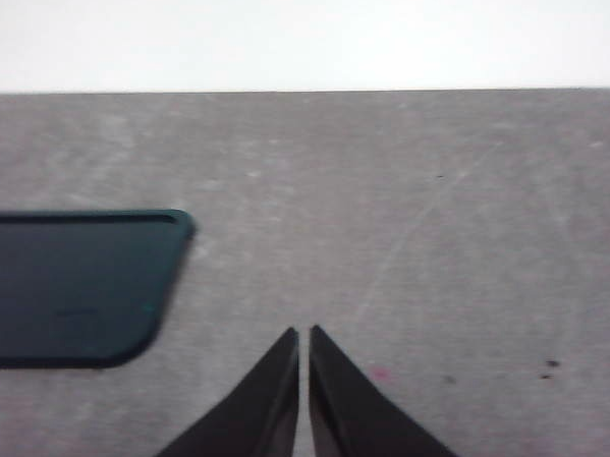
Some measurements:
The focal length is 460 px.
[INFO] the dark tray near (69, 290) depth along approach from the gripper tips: 17 cm
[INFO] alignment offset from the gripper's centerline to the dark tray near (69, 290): Left: 16 cm, then down: 8 cm
